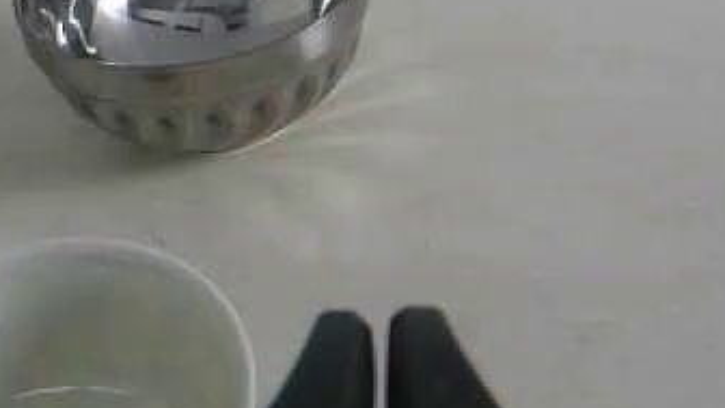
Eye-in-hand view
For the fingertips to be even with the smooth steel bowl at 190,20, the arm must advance 0.324 m.
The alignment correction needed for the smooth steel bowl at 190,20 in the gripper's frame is 0.077 m to the left and 0.050 m down.
